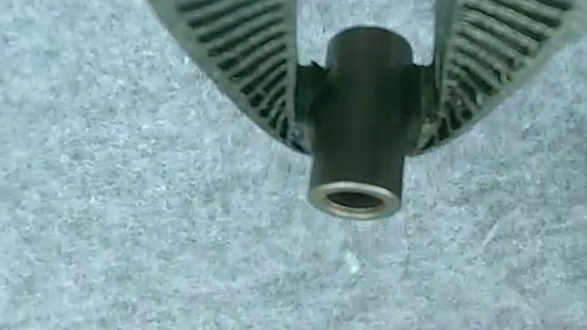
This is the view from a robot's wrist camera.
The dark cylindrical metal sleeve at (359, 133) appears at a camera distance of 10.4 cm.
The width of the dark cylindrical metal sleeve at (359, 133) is 2.1 cm.
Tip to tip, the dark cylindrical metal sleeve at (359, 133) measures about 3.7 cm.
